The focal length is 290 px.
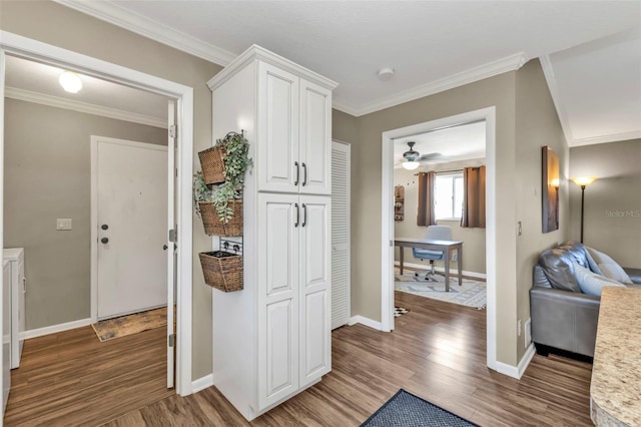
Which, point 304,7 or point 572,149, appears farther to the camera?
point 572,149

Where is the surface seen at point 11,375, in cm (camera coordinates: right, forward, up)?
(-240, 226, -125)

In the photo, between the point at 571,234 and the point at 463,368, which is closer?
the point at 463,368

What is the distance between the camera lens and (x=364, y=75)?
101 inches

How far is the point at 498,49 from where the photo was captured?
2.14 m

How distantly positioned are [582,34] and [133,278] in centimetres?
478

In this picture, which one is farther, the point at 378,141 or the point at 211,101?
the point at 378,141

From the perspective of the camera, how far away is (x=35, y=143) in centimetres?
293

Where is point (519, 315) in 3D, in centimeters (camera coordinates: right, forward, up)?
(160, 235, -82)

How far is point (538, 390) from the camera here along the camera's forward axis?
82.4 inches

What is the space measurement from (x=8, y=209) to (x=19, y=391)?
1.70 m

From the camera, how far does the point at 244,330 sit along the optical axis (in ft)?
6.02

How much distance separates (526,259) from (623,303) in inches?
58.3

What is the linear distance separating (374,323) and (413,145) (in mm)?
3191

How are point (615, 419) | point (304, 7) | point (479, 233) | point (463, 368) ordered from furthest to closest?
point (479, 233), point (463, 368), point (304, 7), point (615, 419)

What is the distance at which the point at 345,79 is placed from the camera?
2.64m

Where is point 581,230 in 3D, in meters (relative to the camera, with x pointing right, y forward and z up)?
(4.22, 4.71, -0.27)

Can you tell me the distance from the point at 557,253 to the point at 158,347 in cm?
386

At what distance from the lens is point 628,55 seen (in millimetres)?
2582

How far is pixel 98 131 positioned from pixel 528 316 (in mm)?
4779

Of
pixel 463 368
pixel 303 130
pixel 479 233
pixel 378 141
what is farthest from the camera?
pixel 479 233

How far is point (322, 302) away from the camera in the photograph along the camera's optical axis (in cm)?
215

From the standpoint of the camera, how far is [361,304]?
3383 millimetres
